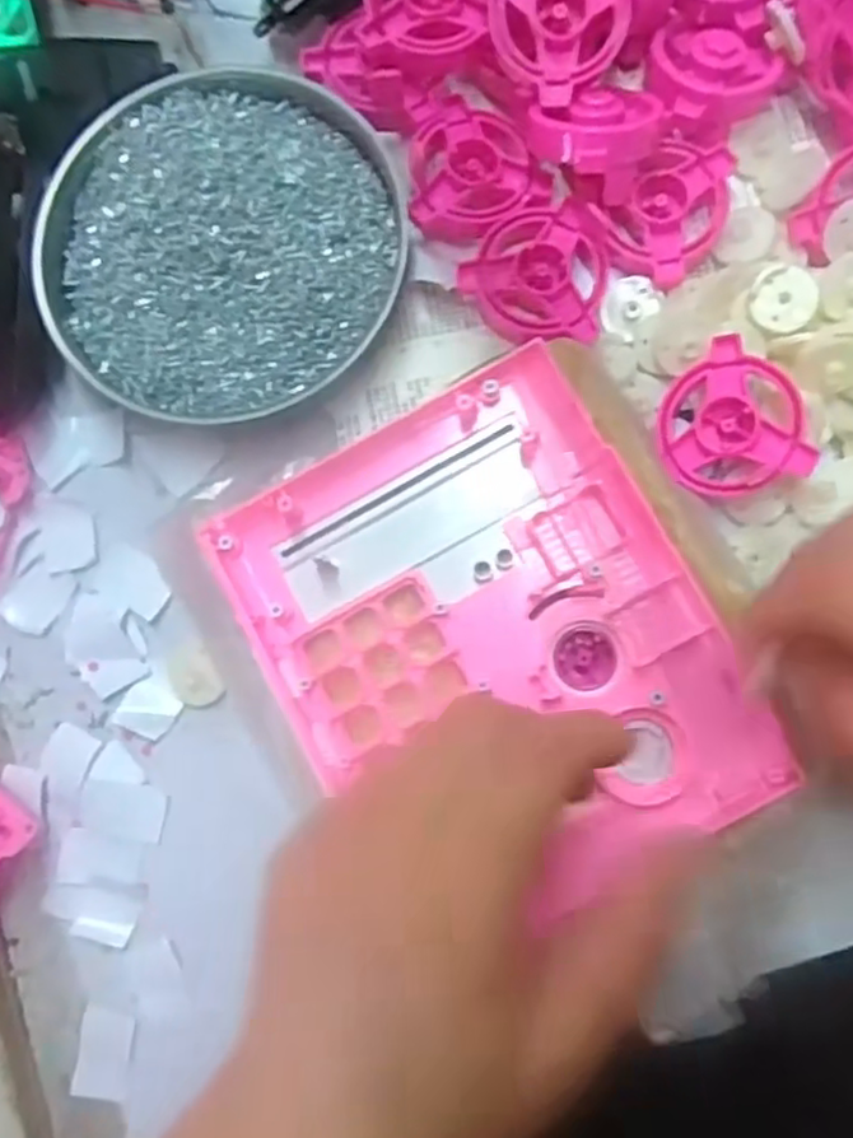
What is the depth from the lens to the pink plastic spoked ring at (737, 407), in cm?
30.3
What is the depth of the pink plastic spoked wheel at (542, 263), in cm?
32.2
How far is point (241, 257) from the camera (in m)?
0.319
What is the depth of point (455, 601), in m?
0.277
